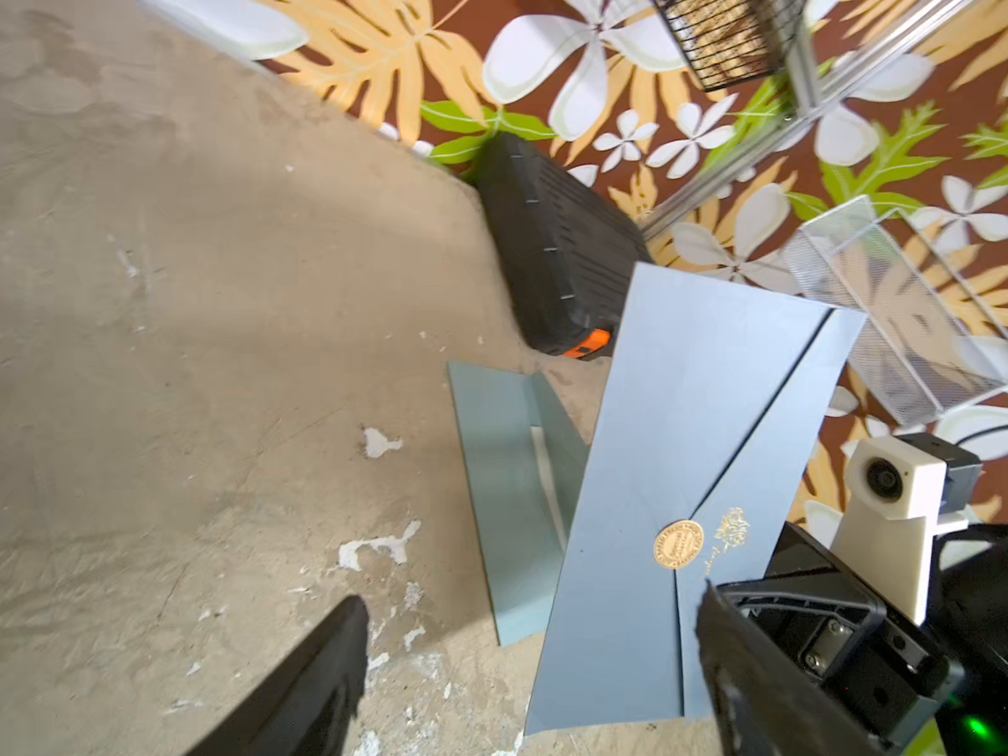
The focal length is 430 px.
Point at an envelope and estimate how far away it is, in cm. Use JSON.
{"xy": [728, 362], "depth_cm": 17.4}
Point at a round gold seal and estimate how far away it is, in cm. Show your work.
Position in the image: (681, 539)
Opposite edges: (659, 563), (698, 524)
Span in pixels = sqrt((698 - 659)^2 + (563 - 524)^2) = 55 px
True span: about 2.5 cm
Distance = focal length * true span / span in pixels = 430 * 2.5 / 55 = 19.5 cm
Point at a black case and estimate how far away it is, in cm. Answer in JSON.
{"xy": [571, 245], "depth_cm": 52.0}
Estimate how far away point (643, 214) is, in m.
0.831
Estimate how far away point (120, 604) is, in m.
0.185
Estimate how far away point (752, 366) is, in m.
0.176
